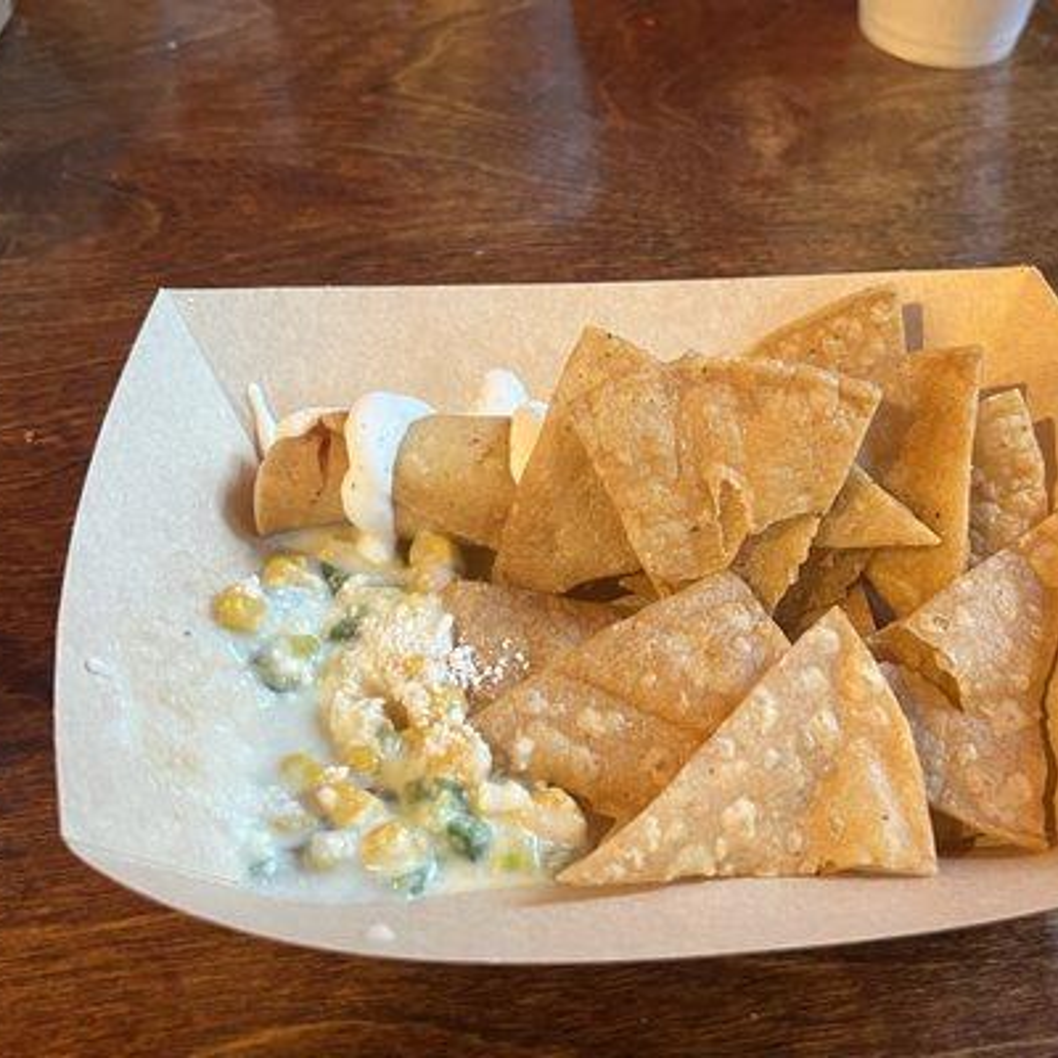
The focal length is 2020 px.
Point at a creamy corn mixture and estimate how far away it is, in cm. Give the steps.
Position in the image: (382, 728)
Endpoints: (284, 551), (472, 887)
Apparent size = sqrt((472 - 284)**2 + (887 - 551)**2) = 385 px
True size ~ 6.7 cm
Distance from the camera = focal length * true size / apparent size = 2020 * 6.7 / 385 = 35.2 cm
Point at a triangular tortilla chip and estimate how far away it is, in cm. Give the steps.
Position in the image: (786, 781)
Endpoints: (572, 884), (905, 723)
Apparent size = sqrt((905 - 572)**2 + (884 - 723)**2) = 370 px
True size ~ 6.1 cm
Distance from the camera = focal length * true size / apparent size = 2020 * 6.1 / 370 = 33.3 cm
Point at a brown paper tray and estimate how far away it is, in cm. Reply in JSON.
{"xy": [194, 723], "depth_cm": 34.6}
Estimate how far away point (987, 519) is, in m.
0.386
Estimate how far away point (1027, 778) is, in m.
0.350
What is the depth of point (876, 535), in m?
0.372
